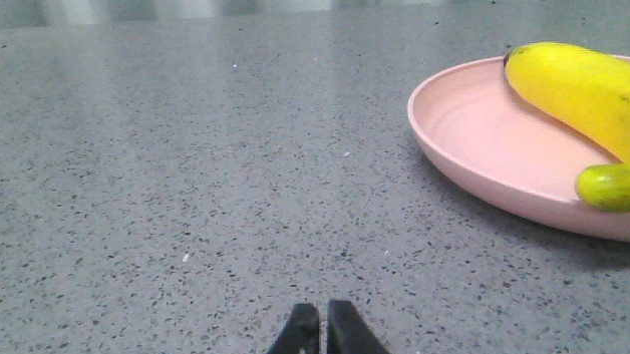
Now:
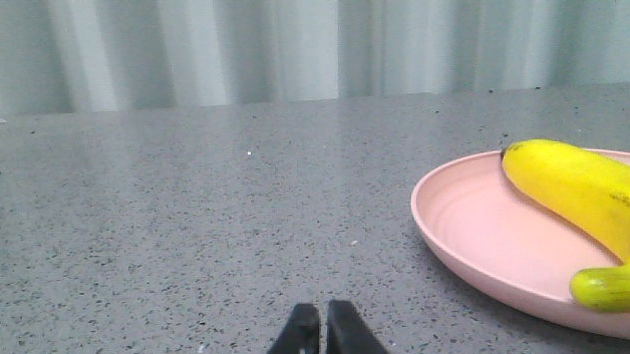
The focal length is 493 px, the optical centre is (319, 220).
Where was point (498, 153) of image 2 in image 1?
[500, 60]
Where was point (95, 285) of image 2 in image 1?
[73, 197]
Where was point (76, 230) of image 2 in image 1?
[52, 143]
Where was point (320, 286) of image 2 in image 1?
[310, 196]
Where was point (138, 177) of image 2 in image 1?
[117, 90]
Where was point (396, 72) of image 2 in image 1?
out of view
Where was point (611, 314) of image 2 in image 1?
[616, 214]
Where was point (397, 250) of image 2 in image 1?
[392, 161]
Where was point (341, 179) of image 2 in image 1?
[333, 91]
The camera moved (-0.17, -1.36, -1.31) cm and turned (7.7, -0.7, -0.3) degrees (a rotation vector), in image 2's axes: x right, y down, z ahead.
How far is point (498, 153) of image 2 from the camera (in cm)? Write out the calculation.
In image 1: (500, 60)
Lens distortion: small
Corrected for the turn = (500, 60) rotated by (-7.7, 0.7, 0.3) degrees = (501, 131)
Disparity in y = 131 - 153 = -22 px
Pixels from centre = 131 - 220 = -89 px
Depth = (focal length * move down - pixels from centre * move ahead) / disparity = (493 * (-1.36) - (-89) * (-1.31)) / (-22) = (-670.48 - 116.59) / (-22) = -787.07 / (-22) = 35.8 cm
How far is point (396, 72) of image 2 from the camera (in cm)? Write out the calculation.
In image 1: out of view, so can't triangulate
Estimated depth ~ 68.2 cm
